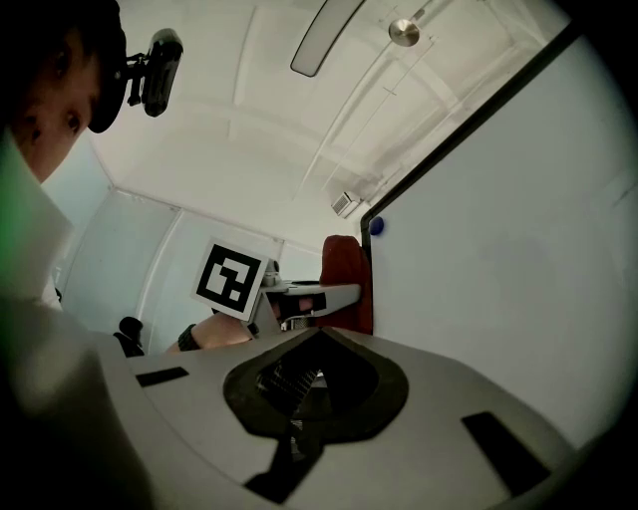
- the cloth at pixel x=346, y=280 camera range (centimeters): 20
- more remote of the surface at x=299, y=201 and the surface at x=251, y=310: surface at x=299, y=201
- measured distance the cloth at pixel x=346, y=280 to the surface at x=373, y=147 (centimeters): 234
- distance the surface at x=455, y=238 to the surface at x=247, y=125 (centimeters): 258
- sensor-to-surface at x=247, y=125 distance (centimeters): 159
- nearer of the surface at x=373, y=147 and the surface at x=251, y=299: surface at x=251, y=299
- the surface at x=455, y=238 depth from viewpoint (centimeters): 11
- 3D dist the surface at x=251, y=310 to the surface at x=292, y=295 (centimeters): 4
